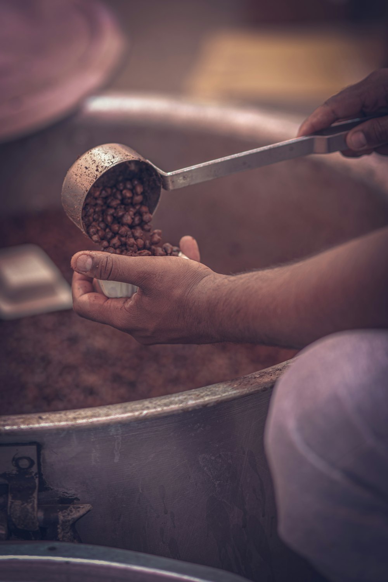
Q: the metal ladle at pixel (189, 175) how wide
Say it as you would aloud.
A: eight centimetres
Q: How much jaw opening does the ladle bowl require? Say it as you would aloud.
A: nine centimetres
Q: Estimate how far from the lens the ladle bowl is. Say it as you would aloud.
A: seventy-seven centimetres
